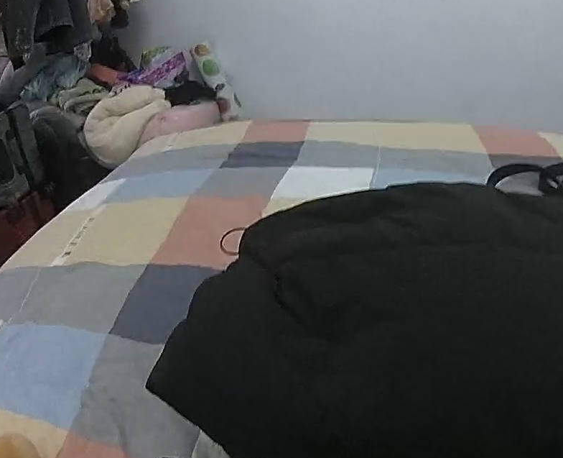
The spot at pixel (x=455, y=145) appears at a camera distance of 102.7 centimetres.
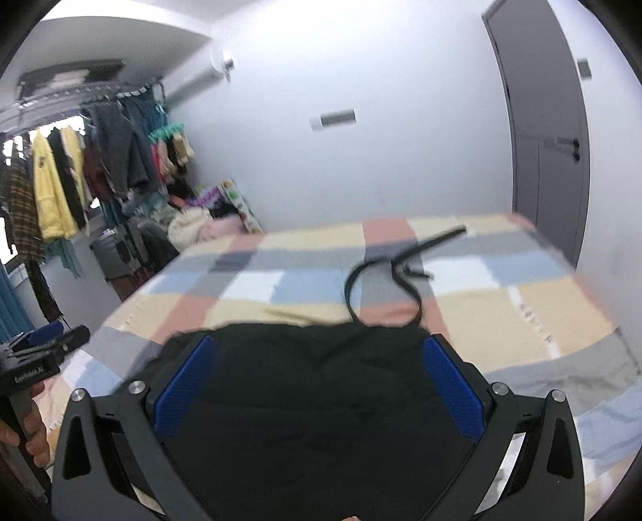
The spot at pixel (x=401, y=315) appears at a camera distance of 52.7 centimetres.
